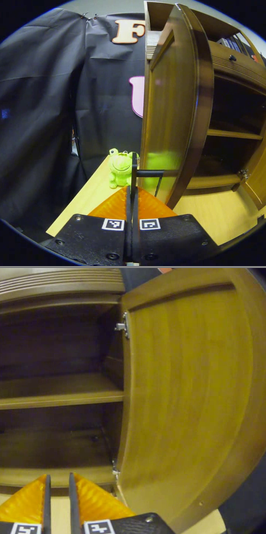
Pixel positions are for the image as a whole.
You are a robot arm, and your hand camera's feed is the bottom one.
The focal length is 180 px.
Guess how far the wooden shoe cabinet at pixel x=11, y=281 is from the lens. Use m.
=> 0.170 m
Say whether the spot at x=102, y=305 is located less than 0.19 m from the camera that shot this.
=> no
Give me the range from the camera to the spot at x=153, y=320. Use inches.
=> 8.4 in
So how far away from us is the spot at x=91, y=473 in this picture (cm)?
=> 44.7 cm
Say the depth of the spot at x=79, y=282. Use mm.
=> 219 mm
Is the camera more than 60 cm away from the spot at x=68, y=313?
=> no
